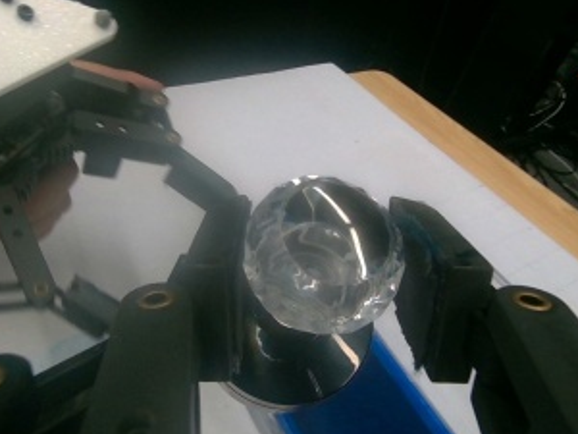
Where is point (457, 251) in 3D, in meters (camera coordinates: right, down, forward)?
(0.032, 0.007, 0.080)

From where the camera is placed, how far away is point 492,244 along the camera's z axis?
0.369m

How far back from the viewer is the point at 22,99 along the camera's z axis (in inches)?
6.21

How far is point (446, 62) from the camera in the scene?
4.625 ft

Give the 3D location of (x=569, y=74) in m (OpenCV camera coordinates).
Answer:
(1.114, -0.567, 1.666)

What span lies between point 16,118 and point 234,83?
37.1cm

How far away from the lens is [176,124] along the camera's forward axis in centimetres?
42.9

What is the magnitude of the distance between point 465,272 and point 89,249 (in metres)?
0.290

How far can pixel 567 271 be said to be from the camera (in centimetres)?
35.7

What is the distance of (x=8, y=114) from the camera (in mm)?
155

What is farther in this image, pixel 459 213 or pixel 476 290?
pixel 459 213

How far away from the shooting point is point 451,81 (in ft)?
4.749

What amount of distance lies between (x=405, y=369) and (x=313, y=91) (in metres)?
0.365

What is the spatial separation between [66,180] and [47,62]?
9.5 cm

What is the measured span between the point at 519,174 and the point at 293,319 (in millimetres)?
484

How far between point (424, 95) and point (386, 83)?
986 millimetres

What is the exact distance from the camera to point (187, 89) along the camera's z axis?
1.578 feet

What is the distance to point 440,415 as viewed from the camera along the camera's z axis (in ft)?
0.774

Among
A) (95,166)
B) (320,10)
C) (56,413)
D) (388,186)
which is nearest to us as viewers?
(56,413)

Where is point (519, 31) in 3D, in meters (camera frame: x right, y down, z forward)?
(0.714, -0.575, 1.301)

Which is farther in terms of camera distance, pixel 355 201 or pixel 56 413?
pixel 355 201

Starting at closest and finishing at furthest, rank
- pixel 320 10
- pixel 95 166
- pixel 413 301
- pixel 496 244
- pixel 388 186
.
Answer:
1. pixel 413 301
2. pixel 95 166
3. pixel 496 244
4. pixel 388 186
5. pixel 320 10

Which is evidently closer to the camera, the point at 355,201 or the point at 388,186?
the point at 355,201
